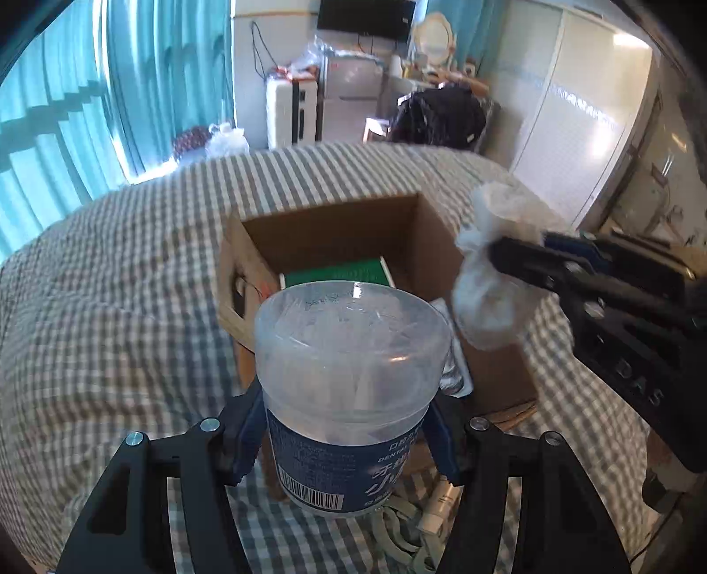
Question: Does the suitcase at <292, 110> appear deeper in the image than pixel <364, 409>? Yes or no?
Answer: yes

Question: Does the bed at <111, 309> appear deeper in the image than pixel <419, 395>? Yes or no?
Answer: yes

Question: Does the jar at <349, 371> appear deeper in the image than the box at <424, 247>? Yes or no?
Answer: no

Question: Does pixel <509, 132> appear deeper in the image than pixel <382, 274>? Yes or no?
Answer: yes

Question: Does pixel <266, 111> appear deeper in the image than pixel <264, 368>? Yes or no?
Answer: yes

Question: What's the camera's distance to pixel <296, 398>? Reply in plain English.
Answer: From the look of it, pixel <296, 398> is 2.7 inches from the camera.

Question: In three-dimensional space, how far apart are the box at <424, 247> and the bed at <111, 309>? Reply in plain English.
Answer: The real-world distance between the box at <424, 247> and the bed at <111, 309> is approximately 13.9 inches.

